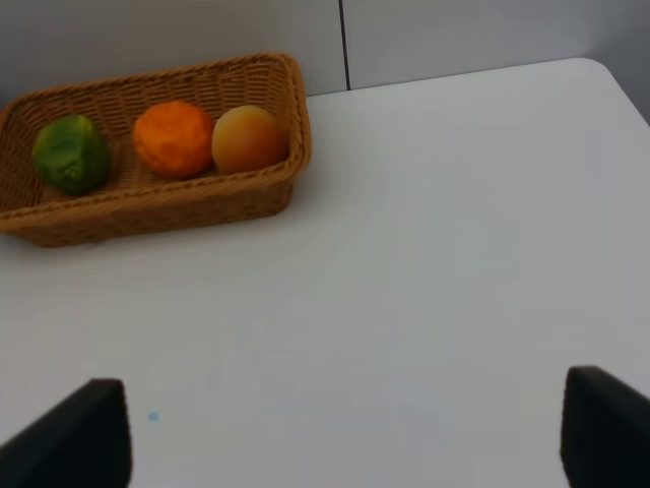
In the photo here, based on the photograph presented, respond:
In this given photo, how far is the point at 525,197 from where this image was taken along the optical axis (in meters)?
0.54

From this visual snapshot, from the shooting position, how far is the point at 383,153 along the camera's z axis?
0.60 metres

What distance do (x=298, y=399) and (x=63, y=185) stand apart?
30.1 cm

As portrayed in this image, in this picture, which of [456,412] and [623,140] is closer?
[456,412]

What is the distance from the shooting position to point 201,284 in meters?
0.51

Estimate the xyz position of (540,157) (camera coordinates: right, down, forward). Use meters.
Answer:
(0.201, -0.084, 0.570)

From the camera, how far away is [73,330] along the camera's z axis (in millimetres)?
494

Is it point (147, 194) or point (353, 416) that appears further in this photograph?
point (147, 194)

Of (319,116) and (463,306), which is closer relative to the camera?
(463,306)

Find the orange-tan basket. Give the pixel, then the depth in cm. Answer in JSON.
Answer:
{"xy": [152, 218], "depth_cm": 52.8}

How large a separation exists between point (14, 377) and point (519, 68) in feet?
1.88

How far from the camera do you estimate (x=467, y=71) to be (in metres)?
0.67

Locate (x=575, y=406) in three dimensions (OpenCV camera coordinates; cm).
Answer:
(4.6, 2.9, 11.3)

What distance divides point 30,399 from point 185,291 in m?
0.14

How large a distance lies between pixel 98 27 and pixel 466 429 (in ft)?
1.62

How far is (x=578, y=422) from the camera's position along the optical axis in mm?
112

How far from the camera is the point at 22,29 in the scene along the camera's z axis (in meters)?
0.59

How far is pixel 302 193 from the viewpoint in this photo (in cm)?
57.5
